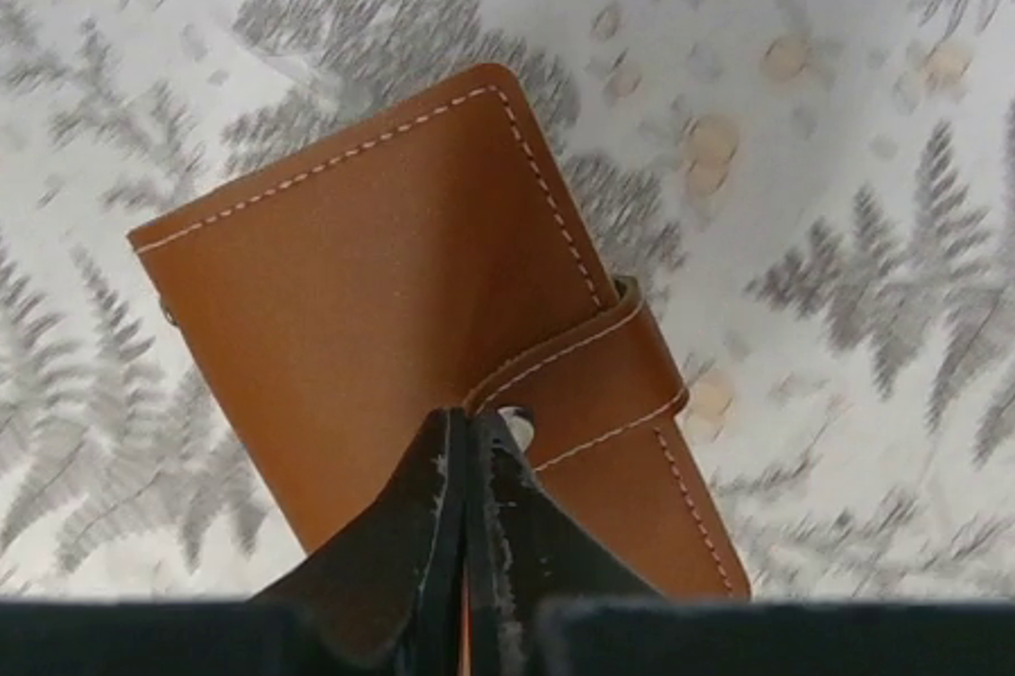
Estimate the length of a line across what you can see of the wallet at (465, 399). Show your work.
Physical size: about 7.4 cm
Edges: (275, 495), (649, 308)
Size in the image = sqrt((649 - 275)^2 + (495 - 308)^2) = 418 px
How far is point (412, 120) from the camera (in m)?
0.147
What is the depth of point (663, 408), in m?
0.158
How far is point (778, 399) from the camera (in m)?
0.232
